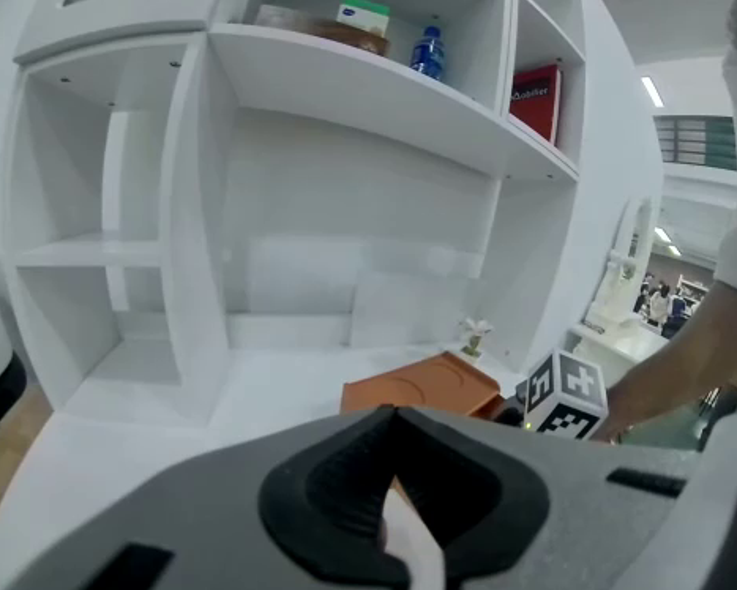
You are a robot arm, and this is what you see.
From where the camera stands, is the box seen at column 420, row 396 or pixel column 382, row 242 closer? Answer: box seen at column 420, row 396
